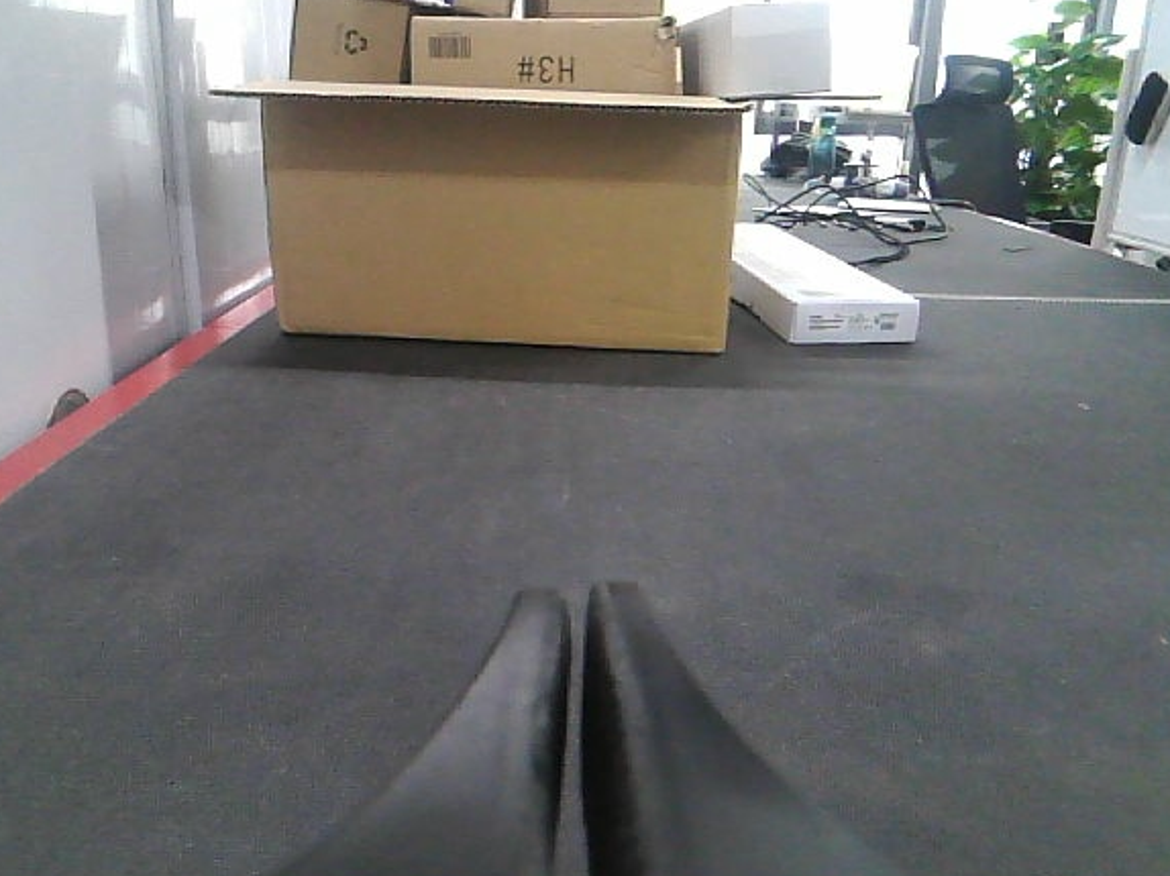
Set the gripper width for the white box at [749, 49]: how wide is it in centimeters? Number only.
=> 7.2
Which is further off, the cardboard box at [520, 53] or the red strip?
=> cardboard box
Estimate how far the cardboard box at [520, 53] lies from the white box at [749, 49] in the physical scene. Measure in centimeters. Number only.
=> 22.0
